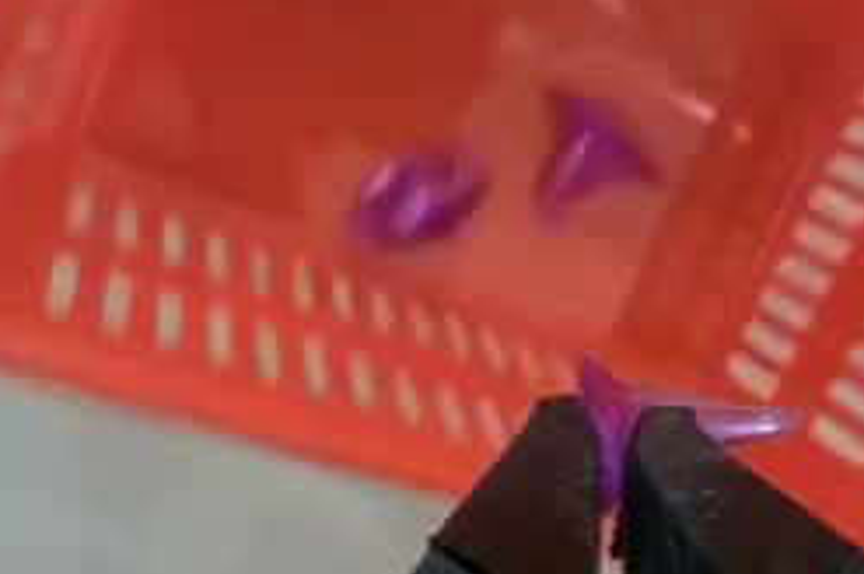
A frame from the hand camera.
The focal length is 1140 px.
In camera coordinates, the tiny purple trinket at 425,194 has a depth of 19.6 centimeters.
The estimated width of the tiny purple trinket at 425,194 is 2.2 centimeters.
